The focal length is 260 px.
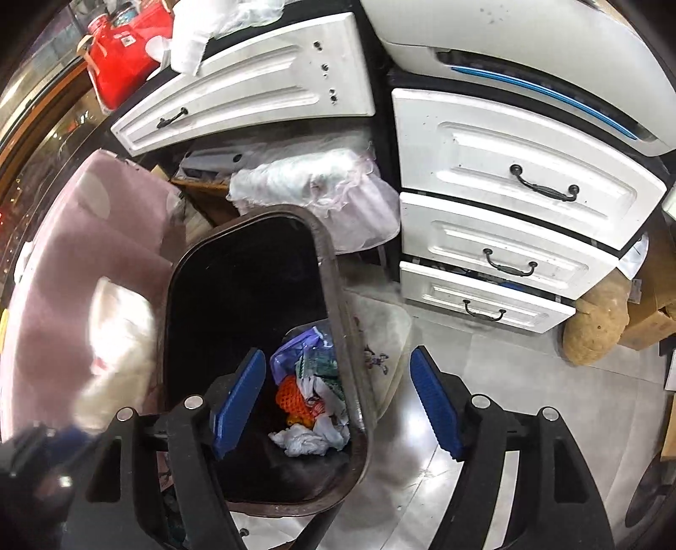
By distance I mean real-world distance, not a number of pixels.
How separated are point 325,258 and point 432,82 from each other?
244mm

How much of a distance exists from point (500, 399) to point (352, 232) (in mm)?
593

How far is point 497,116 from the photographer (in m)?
0.21

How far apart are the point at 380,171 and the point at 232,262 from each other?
0.28 metres

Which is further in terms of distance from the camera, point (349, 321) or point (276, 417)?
point (276, 417)

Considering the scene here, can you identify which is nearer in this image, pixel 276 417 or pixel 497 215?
pixel 497 215

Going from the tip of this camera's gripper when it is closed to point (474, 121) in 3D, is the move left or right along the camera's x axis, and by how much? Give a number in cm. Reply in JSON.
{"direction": "right", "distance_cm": 16.0}

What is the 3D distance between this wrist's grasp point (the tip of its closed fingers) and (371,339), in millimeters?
397

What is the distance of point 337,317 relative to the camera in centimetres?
20.2

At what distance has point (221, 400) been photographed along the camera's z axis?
0.08m

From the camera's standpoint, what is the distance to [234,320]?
38.7cm

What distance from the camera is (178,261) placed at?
28.1 centimetres

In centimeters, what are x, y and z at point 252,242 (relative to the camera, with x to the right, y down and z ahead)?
(-10.8, -5.3, 30.7)

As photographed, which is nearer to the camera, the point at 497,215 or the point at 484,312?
the point at 497,215

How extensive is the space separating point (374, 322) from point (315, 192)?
28.0 centimetres

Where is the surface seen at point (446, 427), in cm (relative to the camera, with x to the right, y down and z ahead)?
(3.6, 4.8, 7.3)

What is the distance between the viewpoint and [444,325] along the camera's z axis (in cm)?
69.6

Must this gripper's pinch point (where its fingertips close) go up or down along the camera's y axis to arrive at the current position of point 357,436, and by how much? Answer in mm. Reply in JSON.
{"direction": "down", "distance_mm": 69}

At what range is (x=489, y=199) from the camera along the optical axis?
33.0cm

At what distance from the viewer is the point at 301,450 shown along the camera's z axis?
13.56 inches

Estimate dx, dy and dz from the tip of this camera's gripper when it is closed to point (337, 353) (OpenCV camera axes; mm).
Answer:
(-3, 15, 61)

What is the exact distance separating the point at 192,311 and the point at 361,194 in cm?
30.3

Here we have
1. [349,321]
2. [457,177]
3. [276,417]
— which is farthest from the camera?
[276,417]

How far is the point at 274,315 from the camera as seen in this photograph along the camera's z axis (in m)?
0.47

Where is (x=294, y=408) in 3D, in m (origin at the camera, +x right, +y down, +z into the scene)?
(-0.072, 0.199, 0.382)

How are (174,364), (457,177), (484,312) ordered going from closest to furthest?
1. (174,364)
2. (457,177)
3. (484,312)

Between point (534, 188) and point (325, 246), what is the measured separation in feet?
0.91
